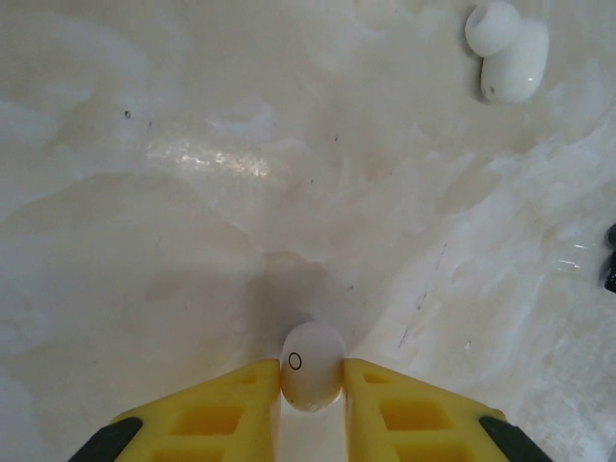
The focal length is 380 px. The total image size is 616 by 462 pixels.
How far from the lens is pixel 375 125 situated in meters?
0.09

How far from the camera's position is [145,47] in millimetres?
63

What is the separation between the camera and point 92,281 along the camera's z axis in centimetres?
6.8

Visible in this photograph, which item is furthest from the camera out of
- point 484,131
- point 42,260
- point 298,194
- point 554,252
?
point 554,252

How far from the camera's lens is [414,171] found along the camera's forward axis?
0.10 meters

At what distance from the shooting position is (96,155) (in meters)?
0.06

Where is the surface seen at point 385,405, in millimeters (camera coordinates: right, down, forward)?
(14, 32, 70)

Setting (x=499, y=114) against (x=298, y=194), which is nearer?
(x=298, y=194)

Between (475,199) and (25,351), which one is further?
(475,199)

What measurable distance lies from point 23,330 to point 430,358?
0.392ft

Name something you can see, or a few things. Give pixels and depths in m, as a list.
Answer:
- small white earbud (310, 366): 0.087 m

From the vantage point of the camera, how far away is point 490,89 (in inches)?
4.03

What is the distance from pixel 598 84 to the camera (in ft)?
0.47

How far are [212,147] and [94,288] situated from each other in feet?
0.11

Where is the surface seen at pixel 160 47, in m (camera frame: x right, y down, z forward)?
(-0.025, -0.032, 0.064)

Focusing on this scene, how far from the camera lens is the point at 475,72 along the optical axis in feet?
0.35

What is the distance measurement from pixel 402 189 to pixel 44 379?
0.298 feet

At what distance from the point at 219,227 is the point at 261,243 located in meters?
0.01
